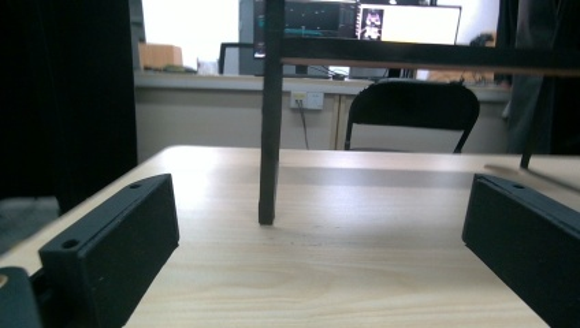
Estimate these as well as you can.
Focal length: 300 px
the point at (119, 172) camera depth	1249 millimeters
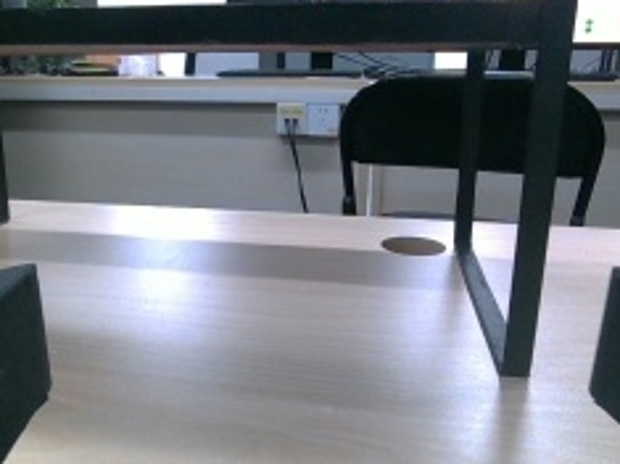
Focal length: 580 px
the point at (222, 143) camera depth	1466 millimeters
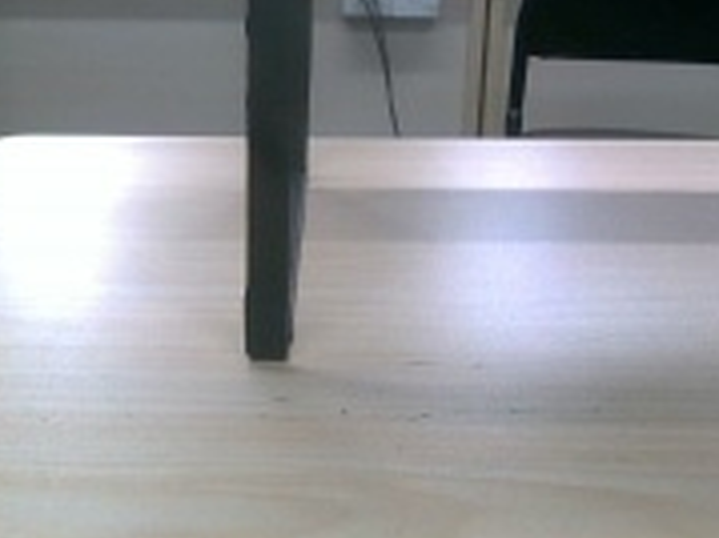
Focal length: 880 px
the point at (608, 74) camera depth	1413 millimeters
